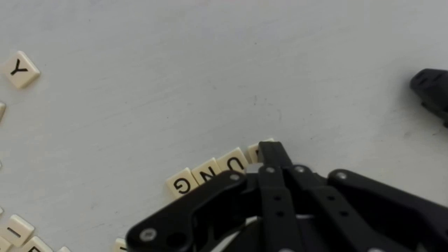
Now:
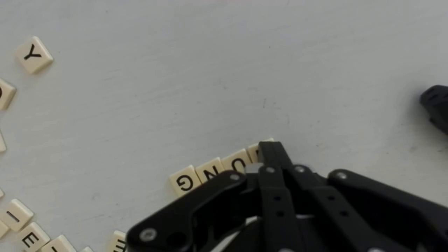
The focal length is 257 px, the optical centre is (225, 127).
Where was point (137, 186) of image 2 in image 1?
[134, 193]
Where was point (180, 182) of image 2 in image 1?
[177, 186]
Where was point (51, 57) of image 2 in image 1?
[37, 71]
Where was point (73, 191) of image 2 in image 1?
[72, 203]
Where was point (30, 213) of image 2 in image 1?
[31, 228]
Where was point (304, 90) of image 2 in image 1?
[294, 84]
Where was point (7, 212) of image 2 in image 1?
[7, 228]
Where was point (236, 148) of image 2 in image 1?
[231, 147]
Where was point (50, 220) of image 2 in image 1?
[51, 233]
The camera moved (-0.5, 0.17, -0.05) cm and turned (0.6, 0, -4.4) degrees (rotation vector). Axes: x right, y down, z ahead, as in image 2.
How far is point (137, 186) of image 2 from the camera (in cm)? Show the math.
In image 1: (134, 193)
Lens distortion: small
Without the rotation = (134, 193) rotated by (-0.6, 0, 4.4) degrees = (129, 189)
Disparity in x = 129 − 137 = -8 px, too small to triangulate
Estimated depth ≈ 18.7 cm
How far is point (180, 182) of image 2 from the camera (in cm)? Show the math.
In image 1: (177, 186)
Lens distortion: small
Without the rotation = (177, 186) rotated by (-0.6, 0, 4.4) degrees = (172, 185)
Disparity in x = 172 − 180 = -8 px, too small to triangulate
Estimated depth ≈ 18.5 cm
